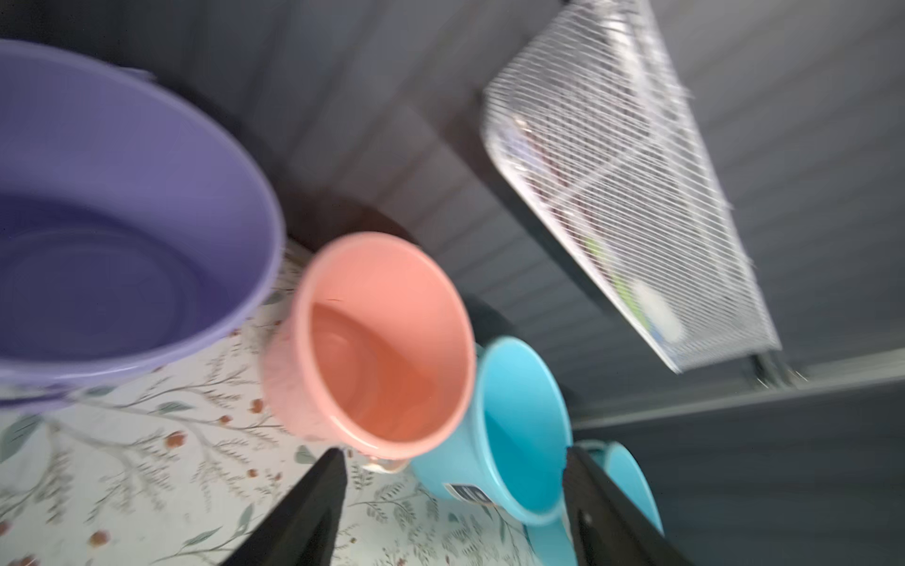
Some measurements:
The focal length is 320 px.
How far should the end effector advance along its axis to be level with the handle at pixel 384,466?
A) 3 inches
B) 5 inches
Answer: B)
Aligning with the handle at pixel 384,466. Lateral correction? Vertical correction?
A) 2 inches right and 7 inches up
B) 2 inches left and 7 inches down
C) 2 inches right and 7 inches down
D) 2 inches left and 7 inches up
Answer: B)
